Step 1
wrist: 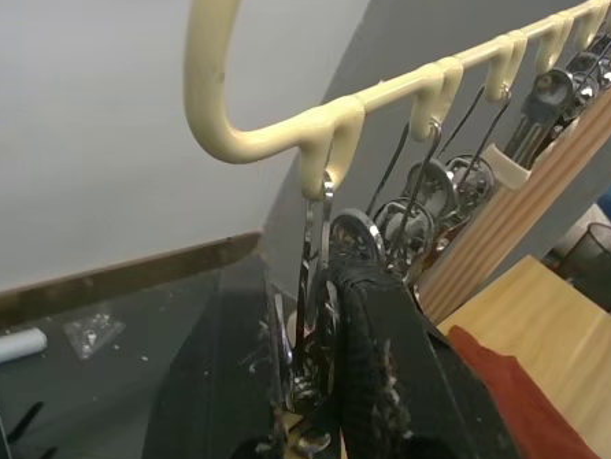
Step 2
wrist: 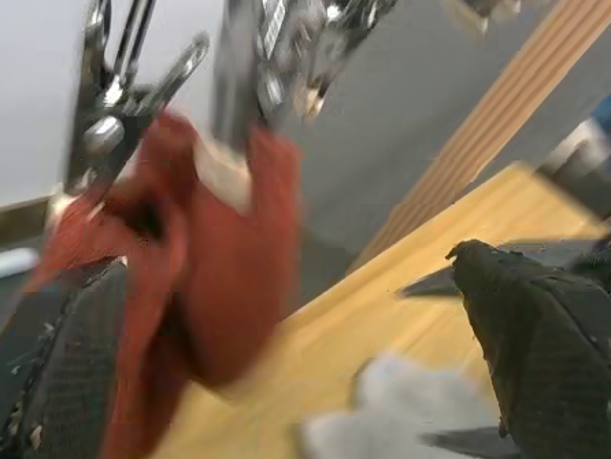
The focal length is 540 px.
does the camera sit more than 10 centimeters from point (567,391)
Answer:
nope
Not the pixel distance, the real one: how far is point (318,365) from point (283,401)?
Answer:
4.0 centimeters
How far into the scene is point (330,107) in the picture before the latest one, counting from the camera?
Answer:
8.7 centimeters
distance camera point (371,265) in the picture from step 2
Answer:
40.9 centimeters
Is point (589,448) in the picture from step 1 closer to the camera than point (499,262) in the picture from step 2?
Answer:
nope
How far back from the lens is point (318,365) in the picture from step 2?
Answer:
33.7 centimeters
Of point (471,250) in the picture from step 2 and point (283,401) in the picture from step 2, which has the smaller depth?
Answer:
point (471,250) in the picture from step 2
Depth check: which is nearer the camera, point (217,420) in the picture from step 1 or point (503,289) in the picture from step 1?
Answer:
point (217,420) in the picture from step 1
